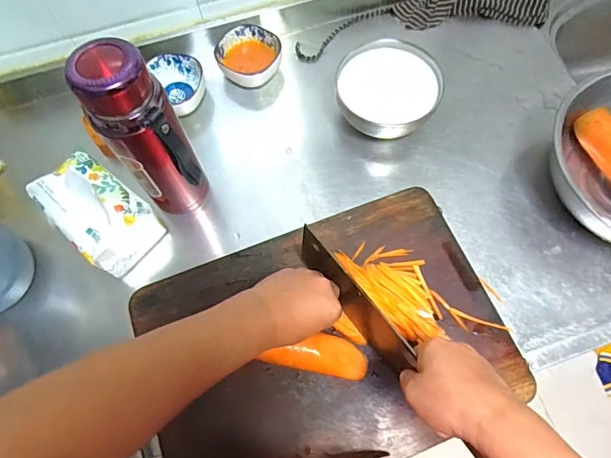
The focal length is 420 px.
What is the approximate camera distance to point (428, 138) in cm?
61.7

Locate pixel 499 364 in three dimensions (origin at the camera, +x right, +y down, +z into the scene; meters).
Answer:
(0.214, 0.149, 0.466)

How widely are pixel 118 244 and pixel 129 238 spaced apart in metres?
0.015

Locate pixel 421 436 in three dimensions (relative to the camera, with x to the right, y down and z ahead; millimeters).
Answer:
(123, 219, 445)

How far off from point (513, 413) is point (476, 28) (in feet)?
2.045

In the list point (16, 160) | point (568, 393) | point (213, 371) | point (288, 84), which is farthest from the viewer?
point (568, 393)

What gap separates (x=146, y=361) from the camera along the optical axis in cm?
29.2

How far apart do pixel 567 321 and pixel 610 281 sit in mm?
85

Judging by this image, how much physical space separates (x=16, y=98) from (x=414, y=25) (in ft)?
2.252

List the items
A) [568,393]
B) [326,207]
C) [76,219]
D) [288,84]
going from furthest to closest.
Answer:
[568,393] > [288,84] > [326,207] > [76,219]

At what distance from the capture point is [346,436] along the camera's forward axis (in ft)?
1.449

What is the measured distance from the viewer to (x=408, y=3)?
705 mm

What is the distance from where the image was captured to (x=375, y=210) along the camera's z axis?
54.1cm

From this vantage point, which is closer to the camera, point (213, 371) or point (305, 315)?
point (213, 371)

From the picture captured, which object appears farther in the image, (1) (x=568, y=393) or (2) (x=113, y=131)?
(1) (x=568, y=393)

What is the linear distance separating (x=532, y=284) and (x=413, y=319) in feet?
0.597

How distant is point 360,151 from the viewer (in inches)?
24.22

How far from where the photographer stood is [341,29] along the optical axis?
695mm

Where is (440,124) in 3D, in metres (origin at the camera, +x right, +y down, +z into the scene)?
(0.200, -0.155, 0.624)

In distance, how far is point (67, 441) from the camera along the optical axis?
0.787ft

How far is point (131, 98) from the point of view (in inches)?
15.01

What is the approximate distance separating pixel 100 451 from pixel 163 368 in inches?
2.35

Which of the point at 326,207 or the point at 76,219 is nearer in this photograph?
the point at 76,219
